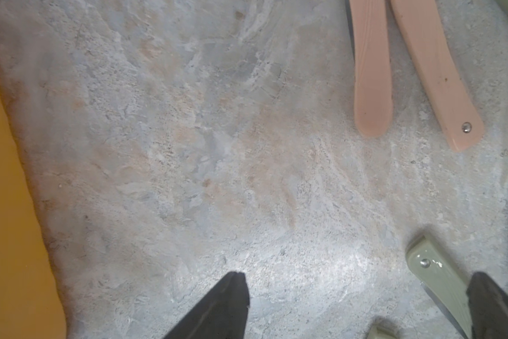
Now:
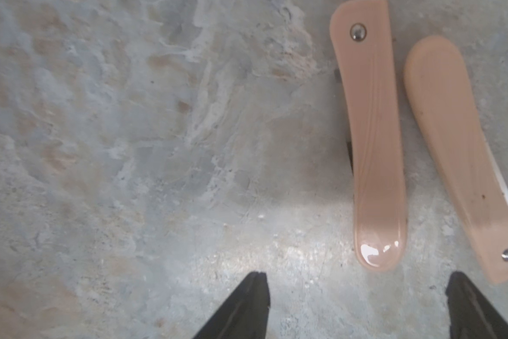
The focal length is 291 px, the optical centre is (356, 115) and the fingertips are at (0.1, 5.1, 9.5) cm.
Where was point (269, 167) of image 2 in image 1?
[295, 61]
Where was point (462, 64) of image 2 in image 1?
out of view
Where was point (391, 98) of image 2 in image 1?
[381, 8]
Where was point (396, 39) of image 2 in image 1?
out of view
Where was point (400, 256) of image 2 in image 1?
[388, 130]
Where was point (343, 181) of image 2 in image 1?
[347, 74]
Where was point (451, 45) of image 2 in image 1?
out of view
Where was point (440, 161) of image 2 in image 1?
[414, 53]
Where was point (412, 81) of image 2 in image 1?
out of view
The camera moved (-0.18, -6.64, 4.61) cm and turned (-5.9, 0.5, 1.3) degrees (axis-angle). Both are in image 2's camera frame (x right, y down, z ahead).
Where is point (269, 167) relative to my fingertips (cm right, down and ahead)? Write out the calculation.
In image 1: (295, 61)
Lens distortion: small
Without the rotation = (295, 61) rotated by (5.9, -0.5, -1.3) degrees = (289, 31)
Disparity in y = 31 - 167 = -136 px
Pixels from centre = 31 - 115 = -84 px
Depth = (focal length · move down - pixels from centre · move ahead) / disparity = (291 · (-6.64) - (-84) · 4.61) / (-136) = (-1932.24 - (-387.24)) / (-136) = -1545 / (-136) = 11.4 cm
Right of the camera = (x - centre x) · depth / focal length = (269 - 356) · 11.4 / 291 = -3.4 cm
Down from the camera = (y - centre y) · depth / focal length = (167 - 115) · 11.4 / 291 = 2.0 cm
From the fingertips = (right, down, depth) - fingertips = (-3.4, 2.0, 11.4) - (0.1, 5.1, 9.5) = (-3.5, -3.1, 1.9) cm
Between the fingers? no
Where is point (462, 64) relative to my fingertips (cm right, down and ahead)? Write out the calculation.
In image 1: out of view, so can't triangulate
Depth by eye ≈ 10.7 cm
Right of the camera = (x - centre x) · depth / focal length = (462 - 356) · 10.7 / 291 = 3.9 cm
Down from the camera = (y - centre y) · depth / focal length = (64 - 115) · 10.7 / 291 = -1.9 cm
From the fingertips = (right, down, depth) - fingertips = (3.9, -1.9, 10.7) - (0.1, 5.1, 9.5) = (3.8, -7.0, 1.2) cm
Between the fingers? no
